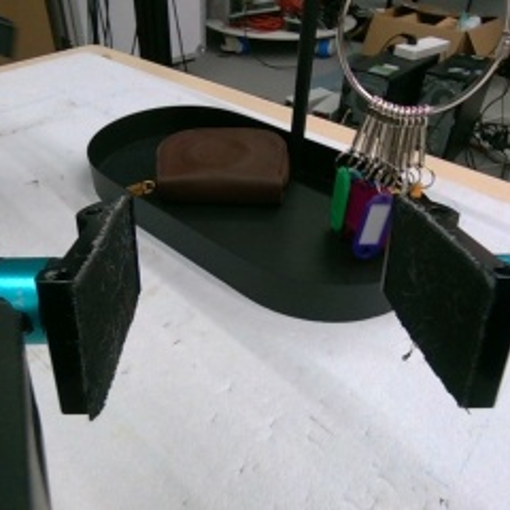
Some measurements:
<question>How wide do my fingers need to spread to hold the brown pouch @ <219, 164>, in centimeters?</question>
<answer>About 10.2 cm.</answer>
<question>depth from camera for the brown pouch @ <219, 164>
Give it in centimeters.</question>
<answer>Somewhere near 36.1 cm.</answer>
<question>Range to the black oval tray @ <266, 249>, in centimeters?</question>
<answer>The black oval tray @ <266, 249> sits about 32.3 cm away.</answer>
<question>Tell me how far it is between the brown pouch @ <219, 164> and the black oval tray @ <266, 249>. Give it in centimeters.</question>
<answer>I'd say 8.4 cm.</answer>
